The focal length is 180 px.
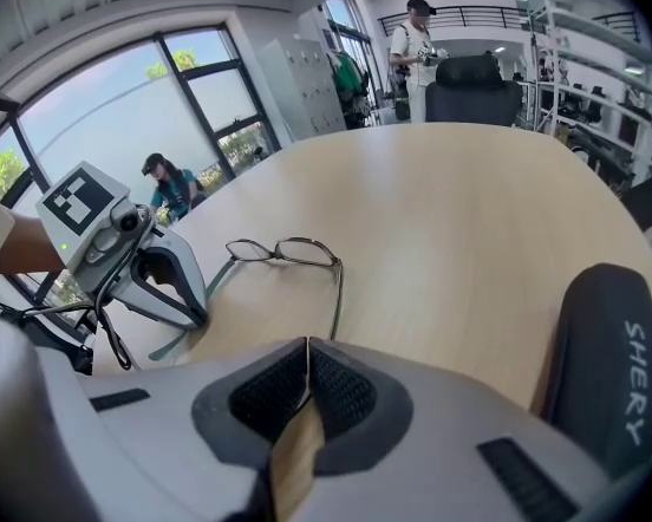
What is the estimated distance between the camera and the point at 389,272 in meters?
0.155

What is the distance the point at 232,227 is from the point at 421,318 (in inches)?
12.95

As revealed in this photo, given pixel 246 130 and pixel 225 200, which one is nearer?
pixel 225 200

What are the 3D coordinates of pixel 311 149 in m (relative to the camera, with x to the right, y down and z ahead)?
(-0.045, -0.379, 0.543)

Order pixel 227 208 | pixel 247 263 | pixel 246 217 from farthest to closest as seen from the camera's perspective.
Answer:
1. pixel 227 208
2. pixel 246 217
3. pixel 247 263

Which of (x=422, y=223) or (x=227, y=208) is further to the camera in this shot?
(x=227, y=208)

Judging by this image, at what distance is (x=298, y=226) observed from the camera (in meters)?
0.245

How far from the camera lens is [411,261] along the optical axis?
0.508 feet

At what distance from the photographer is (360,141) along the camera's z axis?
0.449m

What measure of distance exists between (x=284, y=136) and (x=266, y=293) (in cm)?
279.7

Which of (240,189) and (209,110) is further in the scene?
(209,110)

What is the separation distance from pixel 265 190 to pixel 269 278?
284mm

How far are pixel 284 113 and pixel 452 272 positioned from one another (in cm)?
274.1

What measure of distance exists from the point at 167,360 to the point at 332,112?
302.4cm

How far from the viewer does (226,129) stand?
1.709 m

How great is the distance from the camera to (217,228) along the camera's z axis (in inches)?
12.97

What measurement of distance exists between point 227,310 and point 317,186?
257mm

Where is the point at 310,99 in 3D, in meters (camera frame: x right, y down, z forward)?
(-0.158, -2.013, 1.754)

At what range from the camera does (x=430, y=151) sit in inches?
11.68

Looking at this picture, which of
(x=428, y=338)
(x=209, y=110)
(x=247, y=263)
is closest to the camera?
(x=428, y=338)

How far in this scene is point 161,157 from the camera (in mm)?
991

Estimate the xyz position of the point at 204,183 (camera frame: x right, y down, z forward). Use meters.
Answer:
(-1.444, -0.927, 1.758)

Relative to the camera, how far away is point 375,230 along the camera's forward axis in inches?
7.63
